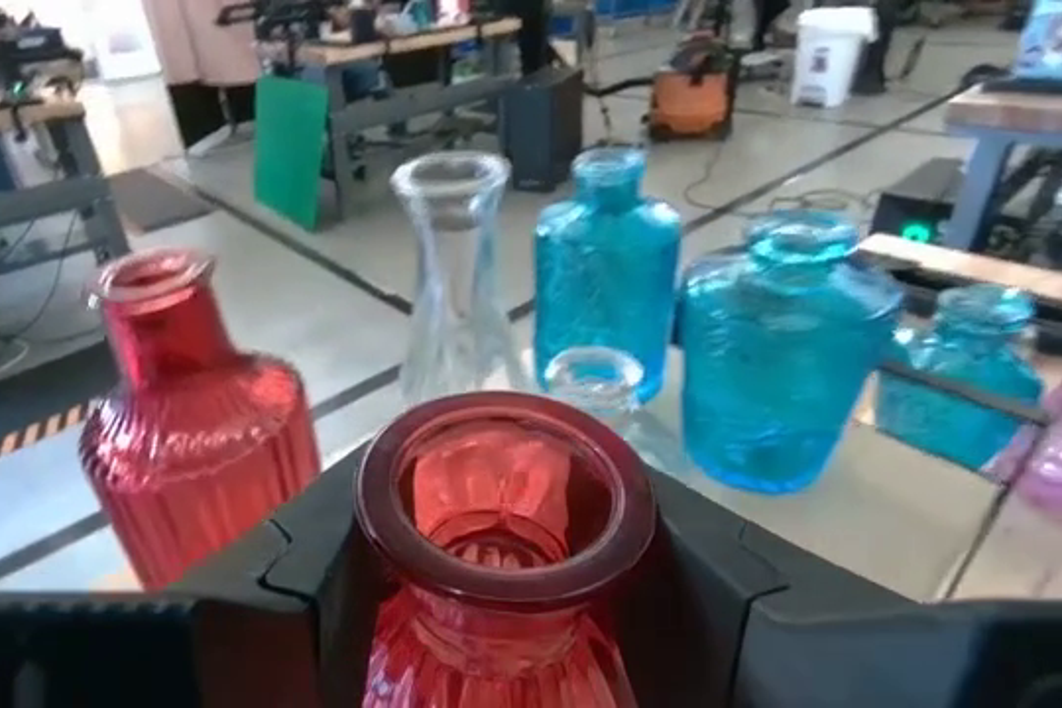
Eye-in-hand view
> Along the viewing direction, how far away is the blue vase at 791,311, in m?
about 0.206 m
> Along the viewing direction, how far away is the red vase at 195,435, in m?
about 0.151 m
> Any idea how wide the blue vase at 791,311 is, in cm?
about 6.8 cm
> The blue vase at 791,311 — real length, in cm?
about 10.1 cm
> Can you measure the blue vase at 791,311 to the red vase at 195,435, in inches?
about 7.2 in
